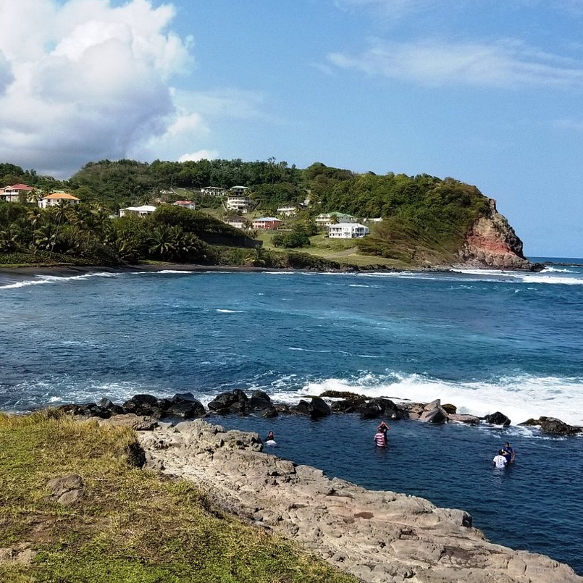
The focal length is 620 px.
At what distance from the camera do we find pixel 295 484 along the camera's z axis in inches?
747

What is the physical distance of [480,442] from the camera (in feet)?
87.5

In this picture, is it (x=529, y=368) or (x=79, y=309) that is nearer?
(x=529, y=368)

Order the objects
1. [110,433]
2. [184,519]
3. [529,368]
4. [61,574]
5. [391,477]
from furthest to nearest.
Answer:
1. [529,368]
2. [391,477]
3. [110,433]
4. [184,519]
5. [61,574]

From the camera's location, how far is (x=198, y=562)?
39.3 feet

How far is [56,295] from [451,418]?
5215 centimetres

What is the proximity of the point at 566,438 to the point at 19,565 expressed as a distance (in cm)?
2382

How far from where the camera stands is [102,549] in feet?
39.5

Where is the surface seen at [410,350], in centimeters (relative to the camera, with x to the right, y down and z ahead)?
(876, 431, 4629)

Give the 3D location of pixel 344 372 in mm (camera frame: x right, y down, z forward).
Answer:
(3210, 4950, 38426)

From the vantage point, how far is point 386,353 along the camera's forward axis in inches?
1753

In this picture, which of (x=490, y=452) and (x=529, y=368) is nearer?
(x=490, y=452)

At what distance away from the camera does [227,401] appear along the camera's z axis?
30.3 meters

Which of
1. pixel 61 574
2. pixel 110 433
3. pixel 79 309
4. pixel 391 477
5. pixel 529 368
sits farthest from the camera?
pixel 79 309

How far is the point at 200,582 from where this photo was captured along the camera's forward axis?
11242 mm

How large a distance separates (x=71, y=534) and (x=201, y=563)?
2.78 meters

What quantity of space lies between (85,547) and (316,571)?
14.7 feet

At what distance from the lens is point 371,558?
14313mm

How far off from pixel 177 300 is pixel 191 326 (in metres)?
20.0

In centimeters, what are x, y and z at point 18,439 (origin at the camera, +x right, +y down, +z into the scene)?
(-794, 429, 1814)

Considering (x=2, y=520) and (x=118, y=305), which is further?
(x=118, y=305)

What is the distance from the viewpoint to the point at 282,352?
4400 centimetres

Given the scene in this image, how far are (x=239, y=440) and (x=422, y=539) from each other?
360 inches
